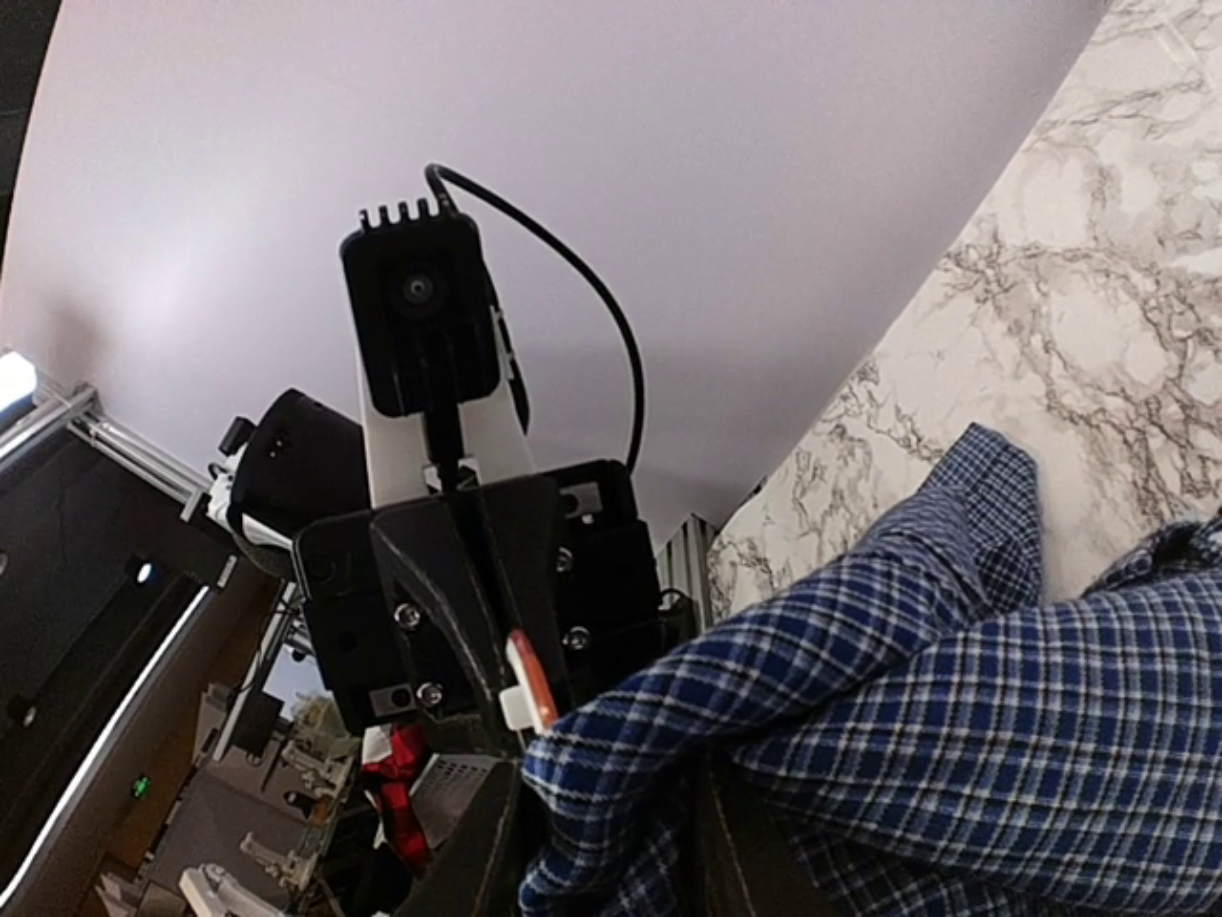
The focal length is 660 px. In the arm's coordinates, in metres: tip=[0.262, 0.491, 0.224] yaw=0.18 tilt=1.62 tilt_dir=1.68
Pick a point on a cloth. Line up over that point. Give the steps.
Cloth: pixel (961, 746)
Going straight down, the gripper lands at: (1122, 913)
Error right in the image ≈ 0.036 m (measured parallel to the ground, though from here the point appears left of the landing spot)
Error up in the image ≈ -0.003 m
Image right, in the arm's axes = (cos(yaw), sin(yaw)) = (cos(0.18), sin(0.18)) = (0.984, 0.179)
Image up, in the arm's axes = (-sin(yaw), cos(yaw)) = (-0.179, 0.984)
Move = error right × image right + error up × image up = 0.036 × (0.984, 0.179) + (-0.003) × (-0.179, 0.984) = (0.036, 0.003) m
New position = tip + move = (0.262, 0.491) + (0.036, 0.003) = (0.298, 0.494) m
Distance to move = √(0.036² + 0.003²) = 0.036 m
Lined up already (within 0.02 m)? 0.036 ≥ 0.02, so no
